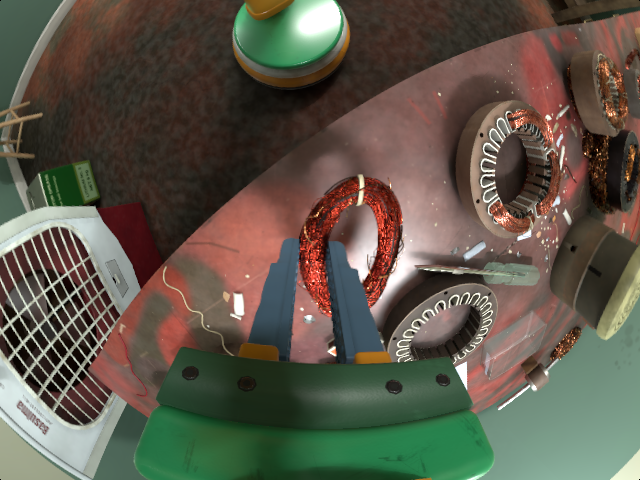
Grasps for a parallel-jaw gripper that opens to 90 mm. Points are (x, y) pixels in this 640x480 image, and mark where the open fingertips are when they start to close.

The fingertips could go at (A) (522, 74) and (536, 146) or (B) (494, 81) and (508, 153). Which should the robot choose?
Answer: B

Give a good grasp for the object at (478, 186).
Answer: [[491, 241], [502, 191]]

